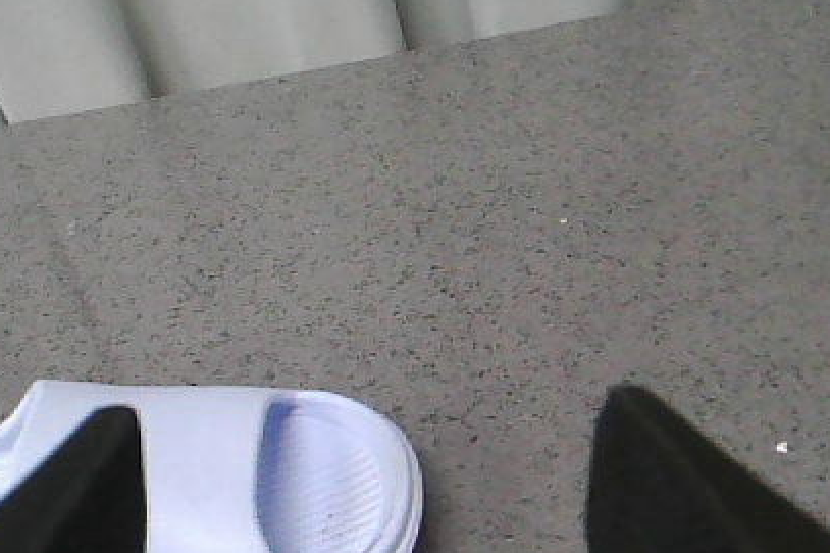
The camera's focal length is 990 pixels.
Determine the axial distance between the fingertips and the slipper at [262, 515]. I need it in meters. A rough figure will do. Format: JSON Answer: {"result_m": 0.15}
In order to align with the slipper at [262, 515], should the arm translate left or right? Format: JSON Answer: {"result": "left"}
